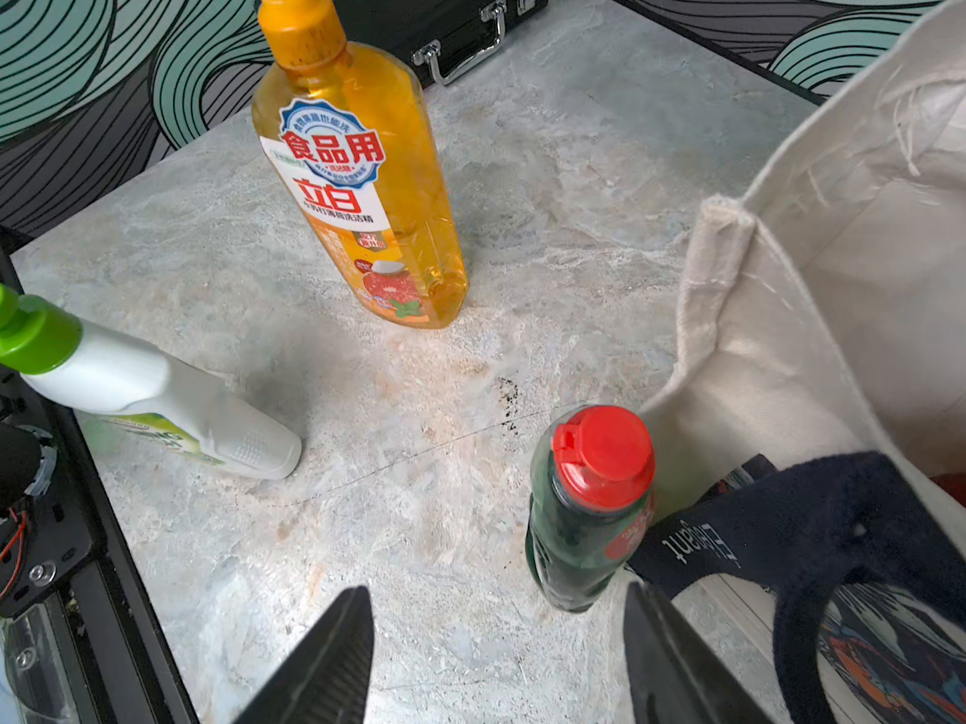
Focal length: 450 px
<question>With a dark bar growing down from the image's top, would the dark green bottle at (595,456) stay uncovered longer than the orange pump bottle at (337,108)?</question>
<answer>Yes.</answer>
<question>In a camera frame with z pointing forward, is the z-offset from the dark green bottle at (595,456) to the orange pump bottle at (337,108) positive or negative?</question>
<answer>Positive.</answer>
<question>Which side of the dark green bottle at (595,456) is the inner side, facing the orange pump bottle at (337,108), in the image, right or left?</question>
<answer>Left.</answer>
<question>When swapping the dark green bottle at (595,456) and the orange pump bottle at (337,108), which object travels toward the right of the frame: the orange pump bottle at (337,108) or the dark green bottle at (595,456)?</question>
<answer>The orange pump bottle.</answer>
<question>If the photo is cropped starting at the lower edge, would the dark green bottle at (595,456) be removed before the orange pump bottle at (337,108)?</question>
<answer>Yes.</answer>
